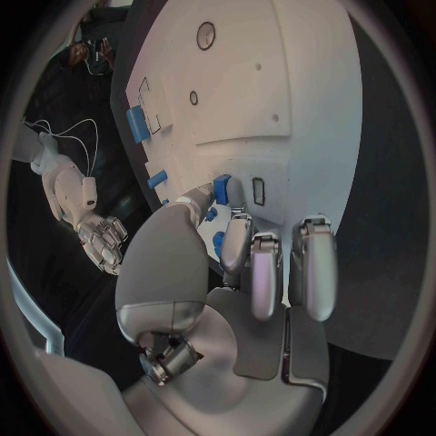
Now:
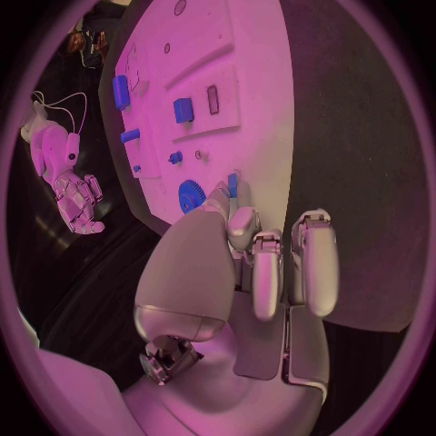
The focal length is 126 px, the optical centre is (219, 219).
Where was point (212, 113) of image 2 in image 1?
[256, 202]
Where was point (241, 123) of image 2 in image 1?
[284, 219]
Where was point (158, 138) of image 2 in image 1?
[188, 187]
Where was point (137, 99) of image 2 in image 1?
[159, 137]
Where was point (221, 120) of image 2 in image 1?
[265, 213]
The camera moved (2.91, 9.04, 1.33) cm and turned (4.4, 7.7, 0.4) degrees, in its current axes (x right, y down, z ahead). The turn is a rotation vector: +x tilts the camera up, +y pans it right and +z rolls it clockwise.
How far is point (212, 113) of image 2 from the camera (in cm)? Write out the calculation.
Same point in image 1: (256, 202)
Lens distortion: too large to triangulate
Depth ≈ 12.0 cm
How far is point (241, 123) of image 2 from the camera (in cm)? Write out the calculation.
Same point in image 1: (284, 219)
Lens distortion: too large to triangulate
Depth ≈ 11.7 cm
